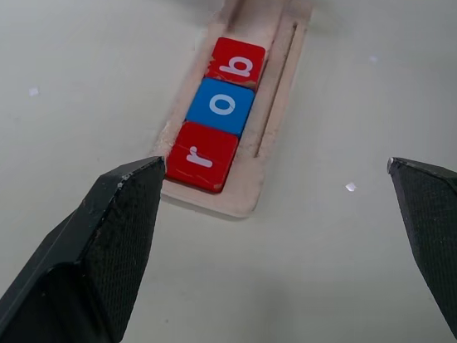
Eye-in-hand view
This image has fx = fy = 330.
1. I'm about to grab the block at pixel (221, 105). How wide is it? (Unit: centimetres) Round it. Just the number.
3
